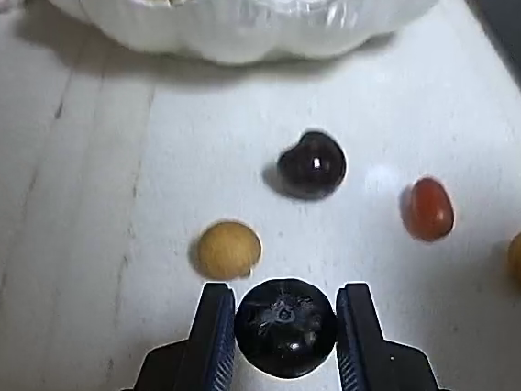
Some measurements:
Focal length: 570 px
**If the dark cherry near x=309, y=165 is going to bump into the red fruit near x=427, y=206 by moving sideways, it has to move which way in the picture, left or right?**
Right.

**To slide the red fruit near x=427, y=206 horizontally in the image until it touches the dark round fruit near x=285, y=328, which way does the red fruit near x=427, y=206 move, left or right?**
Left.

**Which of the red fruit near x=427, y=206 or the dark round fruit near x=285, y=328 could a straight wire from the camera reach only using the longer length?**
The red fruit.

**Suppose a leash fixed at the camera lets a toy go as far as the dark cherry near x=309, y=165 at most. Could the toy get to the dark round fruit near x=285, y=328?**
Yes.

